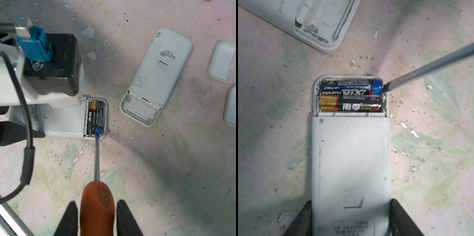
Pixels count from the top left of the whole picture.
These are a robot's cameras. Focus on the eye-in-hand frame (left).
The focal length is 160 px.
Q1. What does the white cover at pixel (222, 61) measure lengthwise?
A1. about 6.0 cm

Q2. How wide is the white cover at pixel (222, 61), for grasping purposes?
A2. about 2.9 cm

Q3. How far away from the viewer does the white cover at pixel (222, 61) sit?
A3. about 24.2 cm

